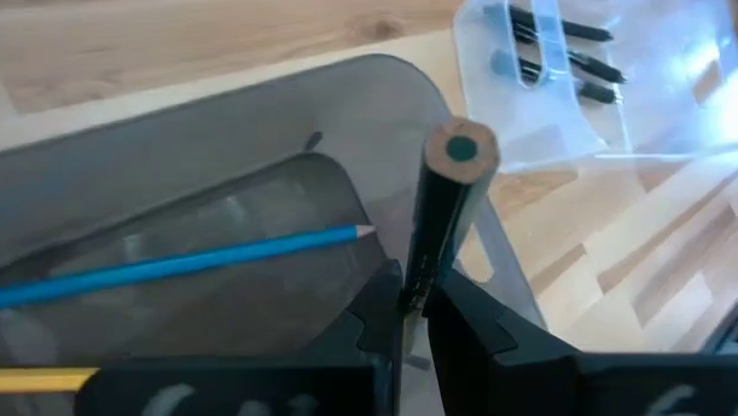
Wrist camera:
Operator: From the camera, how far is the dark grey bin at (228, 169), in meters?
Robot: About 0.191 meters
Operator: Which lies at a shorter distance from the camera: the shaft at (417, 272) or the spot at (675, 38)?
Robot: The shaft at (417, 272)
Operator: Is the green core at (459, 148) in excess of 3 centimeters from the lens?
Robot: Yep
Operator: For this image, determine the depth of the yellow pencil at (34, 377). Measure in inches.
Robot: About 5.7 inches
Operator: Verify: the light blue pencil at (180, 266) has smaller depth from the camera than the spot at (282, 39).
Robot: Yep
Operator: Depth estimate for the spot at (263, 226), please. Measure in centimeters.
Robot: About 19.5 centimeters
